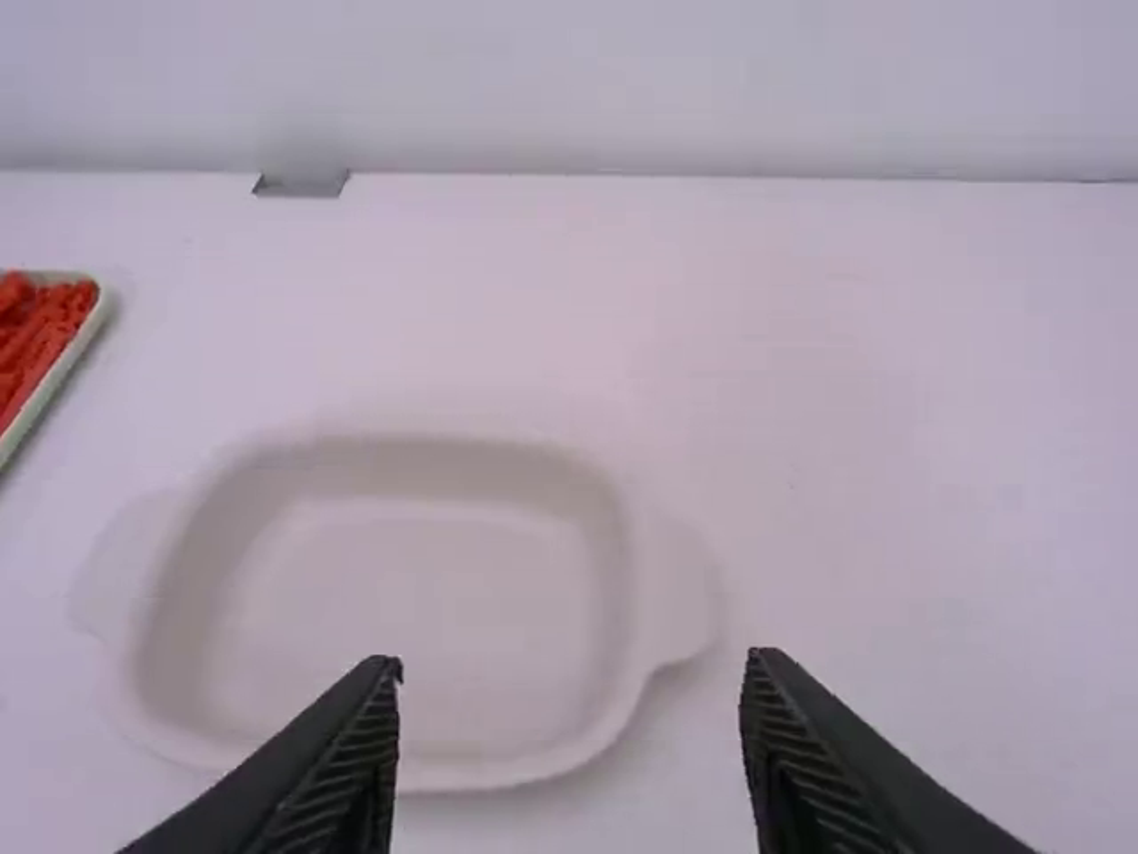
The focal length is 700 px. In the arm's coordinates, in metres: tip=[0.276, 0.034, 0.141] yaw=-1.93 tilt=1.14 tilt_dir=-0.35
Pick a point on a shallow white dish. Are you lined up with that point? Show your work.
Shallow white dish: pixel (500, 559)
Where the gripper would land if it went straight down: below the picture
Error right in the picture: about -0.036 m
Error up in the picture: about 0.119 m
Picture right, in the arm's axes = (cos(yaw), sin(yaw)) = (cos(-1.93), sin(-1.93)) = (-0.352, -0.936)
Picture up, in the arm's axes = (-sin(yaw), cos(yaw)) = (0.936, -0.352)
Move = error right * picture right + error up * picture up = -0.036 * (-0.352, -0.936) + 0.119 * (0.936, -0.352) = (0.124, -0.008) m
Target = tip + move = (0.276, 0.034) + (0.124, -0.008) = (0.400, 0.026) m
Length of the move = sqrt(0.124^2 + (-0.008)^2) = 0.124 m
Lined up (within 0.02 m)? 0.124 >= 0.02, so no
